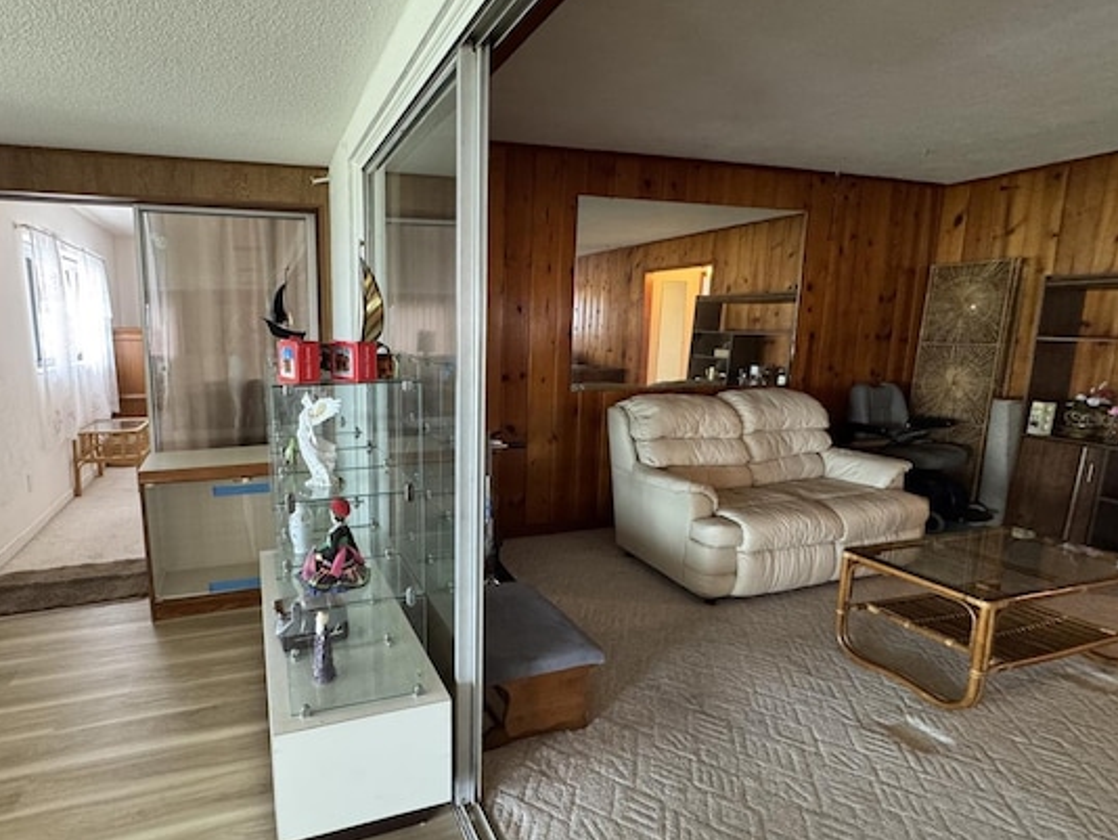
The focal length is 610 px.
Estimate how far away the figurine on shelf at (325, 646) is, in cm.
173.3
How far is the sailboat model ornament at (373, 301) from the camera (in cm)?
212.1
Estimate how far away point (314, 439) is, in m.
2.016
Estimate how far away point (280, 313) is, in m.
1.982
